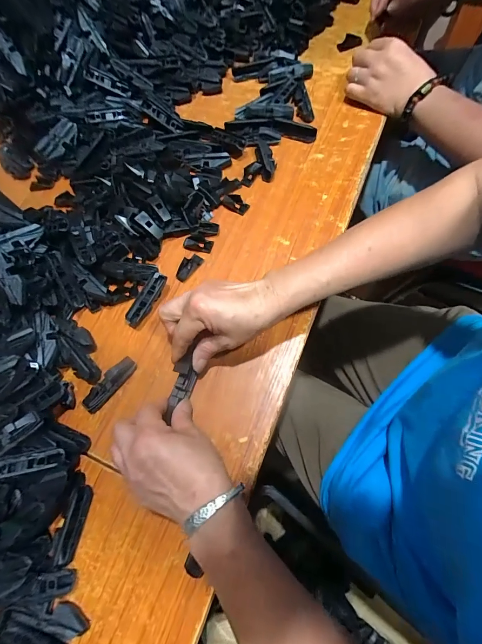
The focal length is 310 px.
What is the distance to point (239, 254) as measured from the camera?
1.393 ft

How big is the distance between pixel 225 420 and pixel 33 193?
0.501 metres

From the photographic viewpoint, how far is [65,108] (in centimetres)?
51.1

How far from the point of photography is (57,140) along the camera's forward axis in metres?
0.499

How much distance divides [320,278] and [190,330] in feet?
0.457

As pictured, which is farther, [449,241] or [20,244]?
[20,244]

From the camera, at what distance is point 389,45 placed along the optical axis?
0.445 metres

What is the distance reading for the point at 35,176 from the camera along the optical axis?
0.523 m

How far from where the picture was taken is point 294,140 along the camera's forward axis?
0.482 m

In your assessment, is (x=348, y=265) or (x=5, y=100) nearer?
(x=348, y=265)

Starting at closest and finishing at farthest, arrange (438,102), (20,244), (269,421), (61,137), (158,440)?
(158,440), (269,421), (20,244), (438,102), (61,137)

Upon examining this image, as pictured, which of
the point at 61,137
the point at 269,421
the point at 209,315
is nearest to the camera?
the point at 209,315

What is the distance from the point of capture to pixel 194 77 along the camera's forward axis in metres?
0.540

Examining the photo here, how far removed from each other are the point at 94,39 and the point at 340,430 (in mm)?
754

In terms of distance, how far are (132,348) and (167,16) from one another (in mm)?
610

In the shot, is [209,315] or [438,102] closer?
[209,315]

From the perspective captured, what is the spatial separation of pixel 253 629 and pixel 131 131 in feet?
1.999

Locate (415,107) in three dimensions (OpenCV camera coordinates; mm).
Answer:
(247, -303, 441)

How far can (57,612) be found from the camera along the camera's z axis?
0.298m

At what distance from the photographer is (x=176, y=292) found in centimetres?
41.2

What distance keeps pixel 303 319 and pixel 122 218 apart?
28.1 cm

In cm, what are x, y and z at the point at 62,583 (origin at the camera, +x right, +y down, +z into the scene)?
(-17.7, 25.9, 30.8)

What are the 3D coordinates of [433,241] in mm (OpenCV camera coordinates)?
(180, -75, 290)
